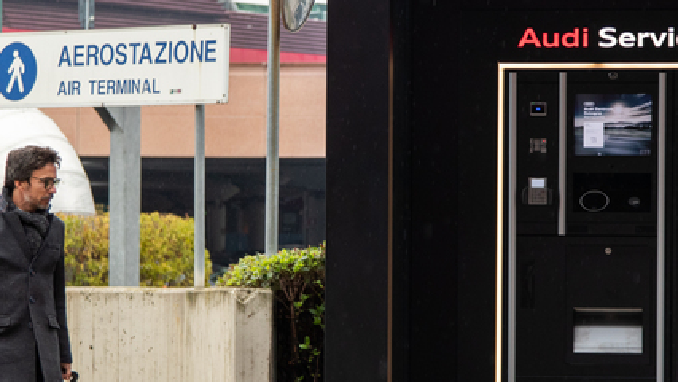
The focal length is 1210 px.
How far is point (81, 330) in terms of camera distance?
7927 mm

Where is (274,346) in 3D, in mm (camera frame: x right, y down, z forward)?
(-374, 903, 7073)

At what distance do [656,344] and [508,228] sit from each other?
3.00 ft

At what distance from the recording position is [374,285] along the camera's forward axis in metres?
5.04

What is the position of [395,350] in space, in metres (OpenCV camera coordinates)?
(0.26, 0.73, 5.51)

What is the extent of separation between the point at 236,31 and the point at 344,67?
160ft

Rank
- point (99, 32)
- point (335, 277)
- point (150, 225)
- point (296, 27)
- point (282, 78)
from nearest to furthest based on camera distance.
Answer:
point (335, 277), point (296, 27), point (99, 32), point (150, 225), point (282, 78)

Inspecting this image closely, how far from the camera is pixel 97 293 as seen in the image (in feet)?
25.8

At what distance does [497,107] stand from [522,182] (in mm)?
386

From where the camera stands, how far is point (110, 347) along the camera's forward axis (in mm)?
7863

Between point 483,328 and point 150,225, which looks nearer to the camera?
point 483,328

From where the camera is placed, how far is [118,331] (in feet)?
25.7

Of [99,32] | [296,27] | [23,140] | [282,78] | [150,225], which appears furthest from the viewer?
[282,78]

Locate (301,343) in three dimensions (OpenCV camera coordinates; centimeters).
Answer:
(-22, 90, 720)

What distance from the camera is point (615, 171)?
19.0ft

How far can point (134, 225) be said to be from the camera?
10.2m

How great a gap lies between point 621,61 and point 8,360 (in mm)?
3097

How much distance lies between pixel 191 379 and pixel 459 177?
2.54 meters

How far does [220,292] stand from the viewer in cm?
705

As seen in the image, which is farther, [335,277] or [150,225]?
[150,225]

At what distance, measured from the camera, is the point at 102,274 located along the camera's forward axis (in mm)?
13170

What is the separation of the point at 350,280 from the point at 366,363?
1.17 feet

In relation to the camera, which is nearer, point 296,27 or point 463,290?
point 463,290
